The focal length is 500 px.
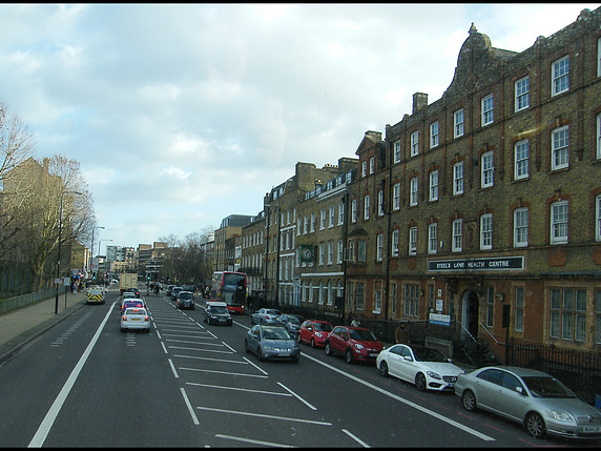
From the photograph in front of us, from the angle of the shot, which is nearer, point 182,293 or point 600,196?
point 600,196

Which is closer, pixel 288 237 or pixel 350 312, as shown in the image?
pixel 350 312

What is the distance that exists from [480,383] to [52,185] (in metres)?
46.8

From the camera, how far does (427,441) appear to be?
1011 cm

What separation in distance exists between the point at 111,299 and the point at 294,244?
3259cm

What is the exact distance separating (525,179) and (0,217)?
30062 mm

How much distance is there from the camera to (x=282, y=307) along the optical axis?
4863cm

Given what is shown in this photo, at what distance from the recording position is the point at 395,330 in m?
29.9

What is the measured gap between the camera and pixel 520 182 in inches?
847

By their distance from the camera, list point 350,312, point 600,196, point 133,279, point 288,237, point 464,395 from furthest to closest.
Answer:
point 133,279
point 288,237
point 350,312
point 600,196
point 464,395

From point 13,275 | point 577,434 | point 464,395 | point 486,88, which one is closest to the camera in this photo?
point 577,434

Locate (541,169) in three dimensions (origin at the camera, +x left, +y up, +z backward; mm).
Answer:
(-9943, 2295, -20426)

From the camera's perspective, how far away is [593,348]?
17097 millimetres

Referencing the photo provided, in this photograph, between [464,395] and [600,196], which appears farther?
[600,196]

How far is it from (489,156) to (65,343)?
877 inches

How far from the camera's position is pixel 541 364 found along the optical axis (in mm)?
18664

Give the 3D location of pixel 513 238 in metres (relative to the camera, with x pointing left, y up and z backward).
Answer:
(-9.35, -0.55, -21.77)

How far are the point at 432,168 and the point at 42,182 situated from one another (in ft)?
118

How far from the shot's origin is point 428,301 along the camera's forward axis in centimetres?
2802

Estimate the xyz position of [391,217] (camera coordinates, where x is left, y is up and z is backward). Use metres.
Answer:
(-5.97, 0.55, -32.57)

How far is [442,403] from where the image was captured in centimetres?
1454

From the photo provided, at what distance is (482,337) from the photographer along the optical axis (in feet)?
75.9

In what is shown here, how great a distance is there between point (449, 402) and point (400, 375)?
290cm
